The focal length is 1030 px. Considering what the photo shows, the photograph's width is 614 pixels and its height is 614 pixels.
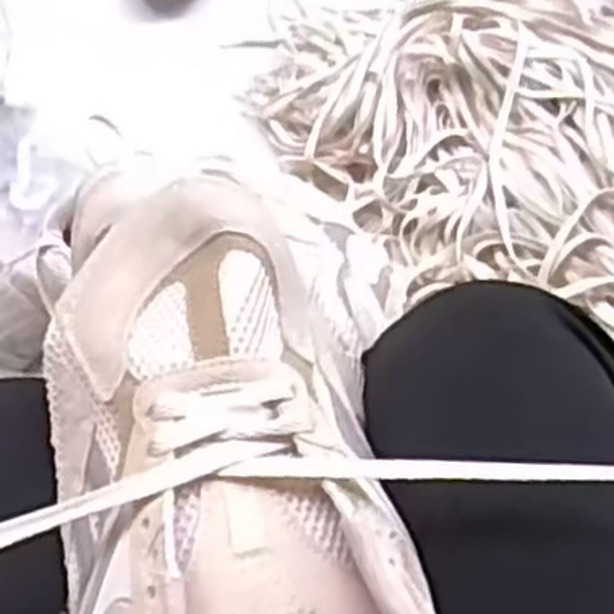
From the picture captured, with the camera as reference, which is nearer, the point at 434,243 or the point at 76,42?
the point at 434,243

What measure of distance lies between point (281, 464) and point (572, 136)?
22.78 inches

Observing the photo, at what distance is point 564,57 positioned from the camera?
2.803 feet

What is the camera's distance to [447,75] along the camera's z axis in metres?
0.899

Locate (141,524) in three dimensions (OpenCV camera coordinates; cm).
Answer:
(-5.2, 6.8, 32.2)

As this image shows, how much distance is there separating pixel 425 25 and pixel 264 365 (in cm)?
62.6

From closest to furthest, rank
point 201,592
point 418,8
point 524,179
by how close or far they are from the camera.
point 201,592, point 524,179, point 418,8

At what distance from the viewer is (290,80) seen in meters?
0.944

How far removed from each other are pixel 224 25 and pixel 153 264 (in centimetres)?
69.0

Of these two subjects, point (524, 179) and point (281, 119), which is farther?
point (281, 119)

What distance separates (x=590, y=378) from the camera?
39.4cm

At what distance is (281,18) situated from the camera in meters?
1.005

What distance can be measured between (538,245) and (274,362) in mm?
499

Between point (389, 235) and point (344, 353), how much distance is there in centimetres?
45.3

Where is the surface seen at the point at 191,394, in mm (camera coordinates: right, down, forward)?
(-38, 29, 340)

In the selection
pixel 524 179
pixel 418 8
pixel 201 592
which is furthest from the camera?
pixel 418 8

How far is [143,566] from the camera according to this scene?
314mm

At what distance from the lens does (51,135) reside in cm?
85.3

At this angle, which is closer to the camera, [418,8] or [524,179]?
[524,179]

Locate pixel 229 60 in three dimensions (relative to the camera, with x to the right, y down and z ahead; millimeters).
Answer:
(-76, -239, 998)

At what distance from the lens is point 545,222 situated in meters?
0.810

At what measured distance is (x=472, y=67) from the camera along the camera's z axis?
0.890 m

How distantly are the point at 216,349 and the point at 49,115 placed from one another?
59.8cm
